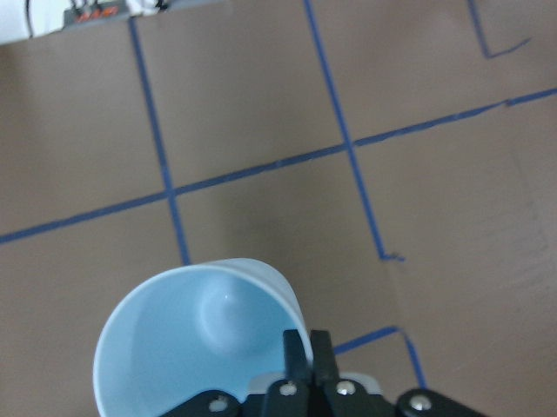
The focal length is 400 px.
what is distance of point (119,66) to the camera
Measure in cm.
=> 52.2
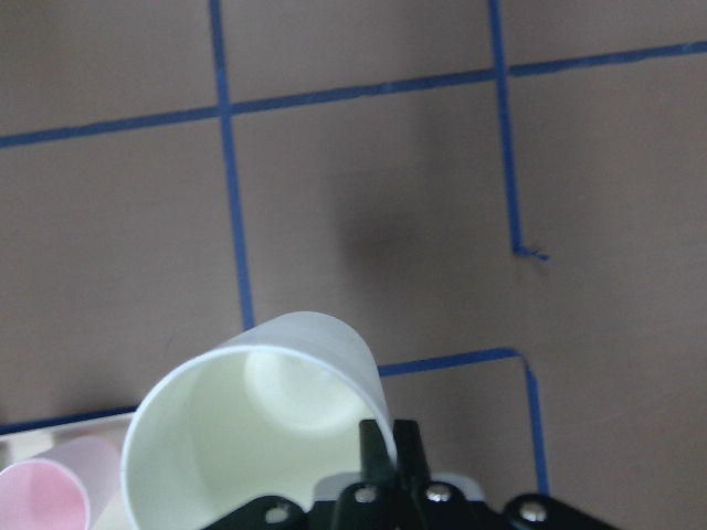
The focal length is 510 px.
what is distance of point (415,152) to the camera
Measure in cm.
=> 44.7
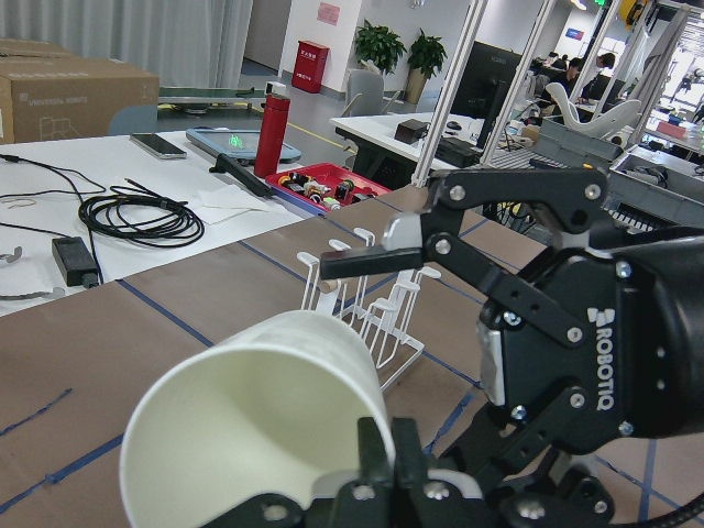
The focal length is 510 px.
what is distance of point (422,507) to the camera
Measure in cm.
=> 10.8
